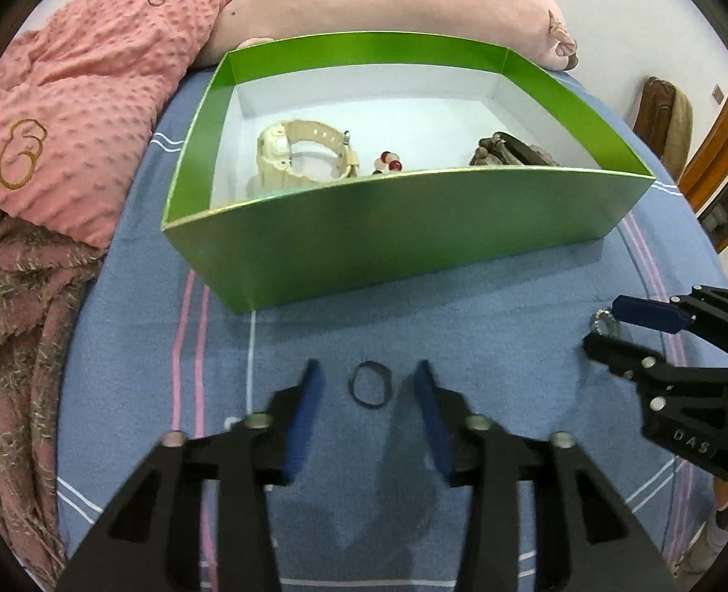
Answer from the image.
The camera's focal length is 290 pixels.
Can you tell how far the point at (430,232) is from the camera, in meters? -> Looks like 0.11 m.
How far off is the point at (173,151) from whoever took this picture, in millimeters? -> It's 203 mm away.
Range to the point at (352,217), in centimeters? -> It's 10 cm away.
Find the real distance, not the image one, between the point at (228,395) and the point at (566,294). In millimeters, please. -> About 197 mm.
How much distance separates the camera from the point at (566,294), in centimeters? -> About 15 cm from the camera.
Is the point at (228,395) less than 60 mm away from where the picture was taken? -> no
